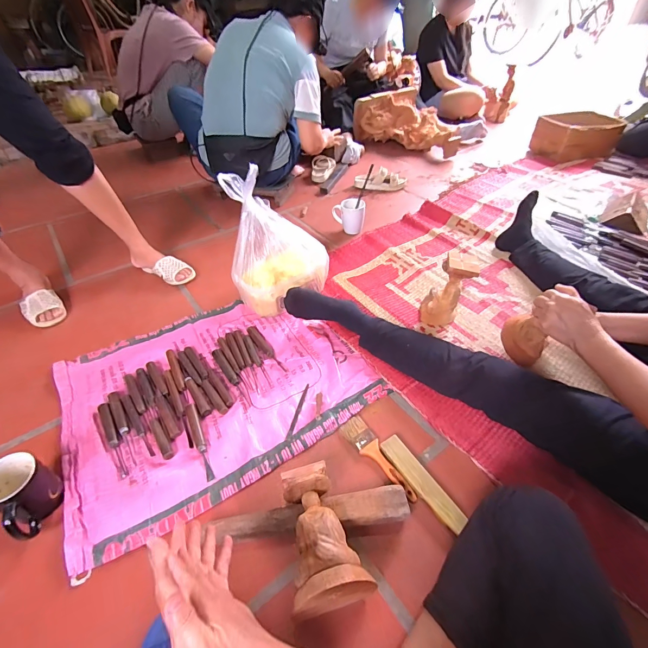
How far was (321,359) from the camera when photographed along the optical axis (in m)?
0.808

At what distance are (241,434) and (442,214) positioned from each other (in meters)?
1.047

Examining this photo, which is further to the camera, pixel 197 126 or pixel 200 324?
pixel 197 126

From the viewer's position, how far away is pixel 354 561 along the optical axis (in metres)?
0.483

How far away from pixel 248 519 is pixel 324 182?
4.401 ft

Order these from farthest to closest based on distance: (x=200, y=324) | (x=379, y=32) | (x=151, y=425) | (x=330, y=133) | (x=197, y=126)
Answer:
(x=379, y=32) > (x=330, y=133) > (x=197, y=126) > (x=200, y=324) > (x=151, y=425)

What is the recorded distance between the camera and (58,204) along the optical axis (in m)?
1.599

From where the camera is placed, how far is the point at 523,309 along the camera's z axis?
92.3cm

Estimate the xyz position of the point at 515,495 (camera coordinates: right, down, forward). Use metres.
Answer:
(0.247, 0.221, 0.446)

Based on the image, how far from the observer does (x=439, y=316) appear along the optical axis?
0.882 meters

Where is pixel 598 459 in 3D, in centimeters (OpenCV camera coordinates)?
(45.4, 22.5, 57.1)

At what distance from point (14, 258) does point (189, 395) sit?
0.670 metres

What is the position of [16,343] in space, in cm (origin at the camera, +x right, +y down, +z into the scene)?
(-79.1, 5.1, 88.8)

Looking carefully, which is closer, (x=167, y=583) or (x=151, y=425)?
(x=167, y=583)

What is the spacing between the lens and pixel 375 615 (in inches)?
19.20

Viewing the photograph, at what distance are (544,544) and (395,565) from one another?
225mm

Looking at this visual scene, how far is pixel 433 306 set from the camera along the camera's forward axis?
873mm

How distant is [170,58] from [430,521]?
2.004 metres

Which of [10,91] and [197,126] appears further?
[197,126]

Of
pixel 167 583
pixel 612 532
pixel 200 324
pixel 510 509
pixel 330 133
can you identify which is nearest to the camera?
pixel 167 583

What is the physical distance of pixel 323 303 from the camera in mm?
813

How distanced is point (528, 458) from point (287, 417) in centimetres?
46.0

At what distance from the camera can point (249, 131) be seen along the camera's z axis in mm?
1182
